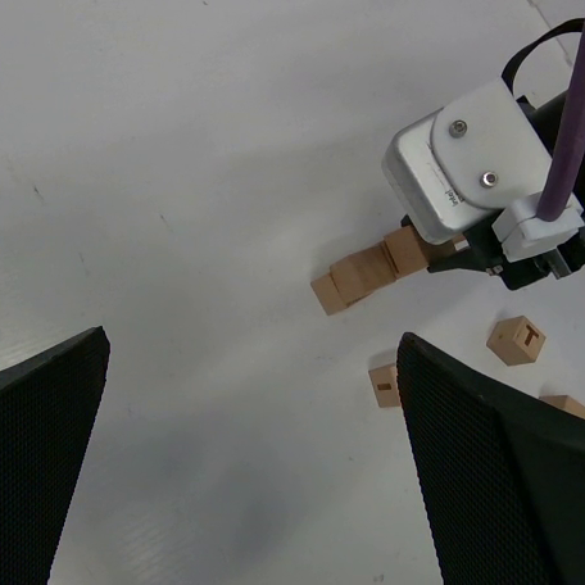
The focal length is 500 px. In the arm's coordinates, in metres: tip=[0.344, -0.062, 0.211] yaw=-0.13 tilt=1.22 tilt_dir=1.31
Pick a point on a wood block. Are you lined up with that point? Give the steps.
Wood block: pixel (361, 273)
Going straight down, the gripper lands at: (155, 396)
Gap right in the picture ≈ 0.125 m
Gap up in the picture ≈ 0.083 m
Picture right, in the arm's axes = (cos(yaw), sin(yaw)) = (cos(-0.13), sin(-0.13)) = (0.992, -0.130)
Picture up, in the arm's axes = (-sin(yaw), cos(yaw)) = (0.130, 0.992)
Move = gap right × picture right + gap up × picture up = 0.125 × (0.992, -0.130) + 0.083 × (0.130, 0.992) = (0.135, 0.066) m
Target = tip + move = (0.344, -0.062) + (0.135, 0.066) = (0.479, 0.004) m
Distance to move = √(0.135² + 0.066²) = 0.150 m
Lined up (within 0.02 m)? 0.150 ≥ 0.02, so no
